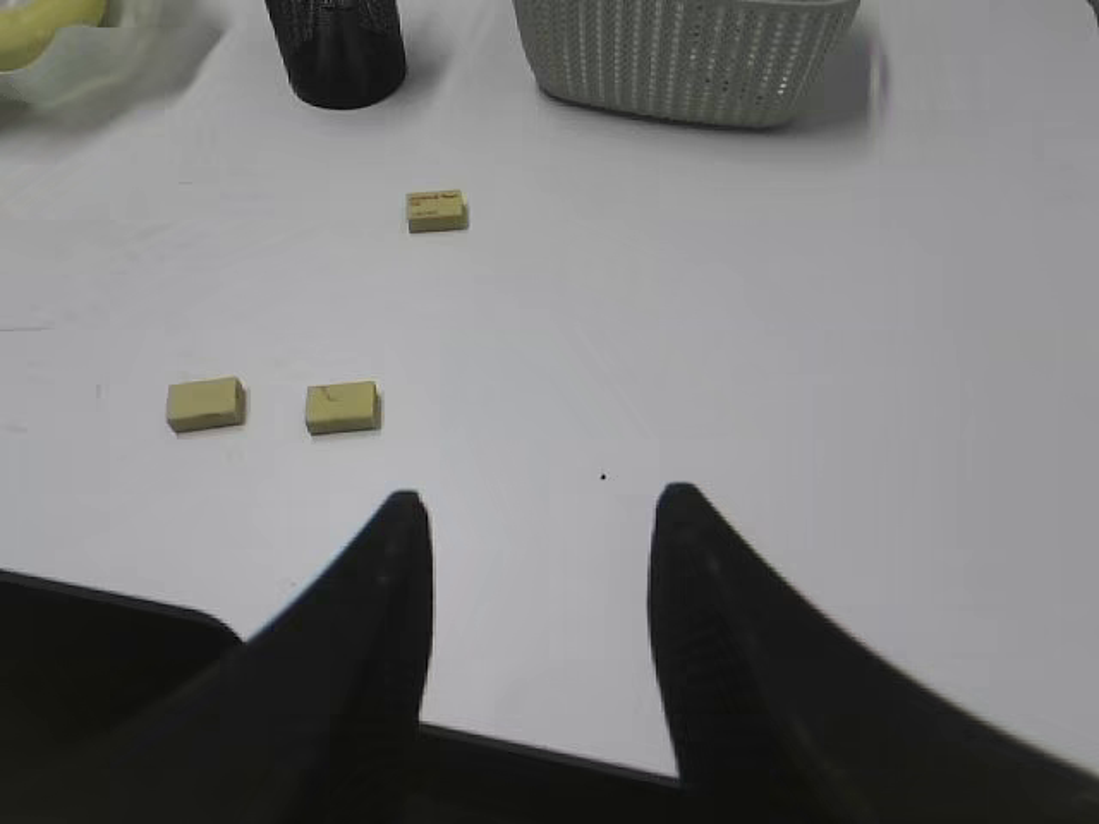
Query: Can the hand, opened 0.041 m, get around the eraser? Answer yes or no.
Result: yes
Query: I'd like to know the distance between the eraser @ x=208, y=404 and the basket @ x=687, y=52. [m]
Result: around 0.31 m
Query: What's farther from the viewpoint: the basket or the eraser?
Result: the basket
